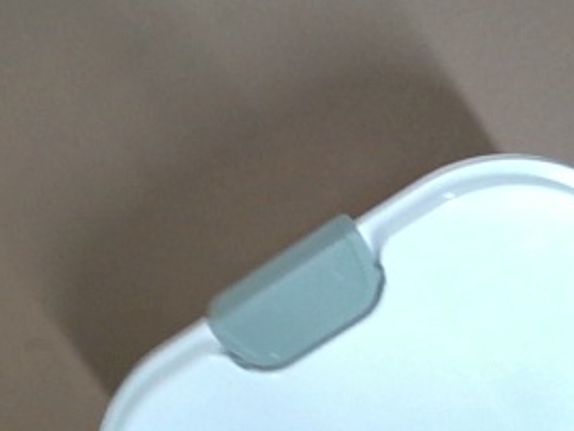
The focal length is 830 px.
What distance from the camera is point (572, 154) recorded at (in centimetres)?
43.8

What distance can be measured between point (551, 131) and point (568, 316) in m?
0.17

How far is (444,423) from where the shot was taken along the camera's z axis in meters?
0.31

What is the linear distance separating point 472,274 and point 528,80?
6.89 inches

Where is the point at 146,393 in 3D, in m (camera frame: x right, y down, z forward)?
(-0.053, 0.067, 0.309)

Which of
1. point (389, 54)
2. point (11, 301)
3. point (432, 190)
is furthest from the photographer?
point (11, 301)

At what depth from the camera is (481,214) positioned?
11.45 inches

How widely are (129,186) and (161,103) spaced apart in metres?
0.05

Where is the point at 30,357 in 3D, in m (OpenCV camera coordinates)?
(-0.148, 0.082, 0.473)

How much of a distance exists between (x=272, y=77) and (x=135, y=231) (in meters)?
0.11

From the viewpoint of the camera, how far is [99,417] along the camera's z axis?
0.48 metres

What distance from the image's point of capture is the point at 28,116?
44.9cm

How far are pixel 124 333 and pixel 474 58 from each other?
0.796 feet

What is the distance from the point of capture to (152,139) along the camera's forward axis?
448mm

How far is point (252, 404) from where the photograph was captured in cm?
30.9

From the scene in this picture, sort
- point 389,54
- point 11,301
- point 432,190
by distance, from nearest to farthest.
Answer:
1. point 432,190
2. point 389,54
3. point 11,301

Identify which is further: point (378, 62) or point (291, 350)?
point (378, 62)

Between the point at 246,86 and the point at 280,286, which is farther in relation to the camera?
the point at 246,86

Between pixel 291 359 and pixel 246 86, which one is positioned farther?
pixel 246 86

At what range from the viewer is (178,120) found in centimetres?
44.6

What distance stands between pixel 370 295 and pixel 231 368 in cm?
5.8

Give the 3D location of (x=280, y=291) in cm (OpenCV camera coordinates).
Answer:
(-0.2, 2.7, 29.4)

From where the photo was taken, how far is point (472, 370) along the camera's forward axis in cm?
30.4
